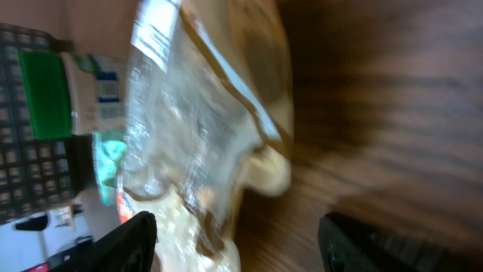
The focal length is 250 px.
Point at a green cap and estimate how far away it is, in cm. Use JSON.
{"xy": [46, 87], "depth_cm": 16.1}
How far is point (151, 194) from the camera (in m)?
0.14
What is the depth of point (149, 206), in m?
0.14
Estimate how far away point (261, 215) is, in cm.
12.2
